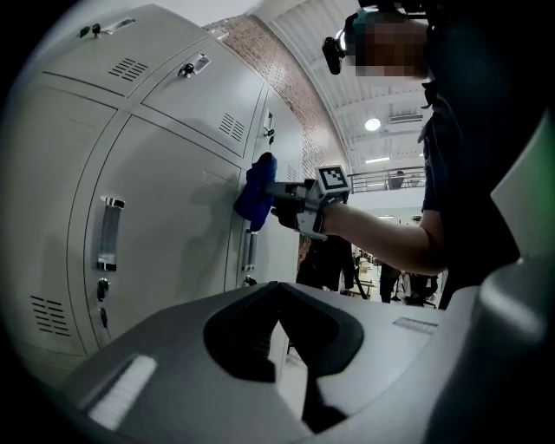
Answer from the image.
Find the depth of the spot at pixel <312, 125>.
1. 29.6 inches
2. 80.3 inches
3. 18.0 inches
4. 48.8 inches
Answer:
2
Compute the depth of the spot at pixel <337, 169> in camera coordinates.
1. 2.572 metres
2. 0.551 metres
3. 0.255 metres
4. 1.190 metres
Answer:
3
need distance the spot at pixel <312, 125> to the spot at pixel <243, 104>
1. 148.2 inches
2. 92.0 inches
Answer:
2
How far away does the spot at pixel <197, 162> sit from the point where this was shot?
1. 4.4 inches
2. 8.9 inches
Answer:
2
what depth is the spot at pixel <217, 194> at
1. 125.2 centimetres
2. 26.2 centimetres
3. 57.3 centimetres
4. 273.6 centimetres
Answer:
2
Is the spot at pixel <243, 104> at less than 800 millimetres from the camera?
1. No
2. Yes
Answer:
2
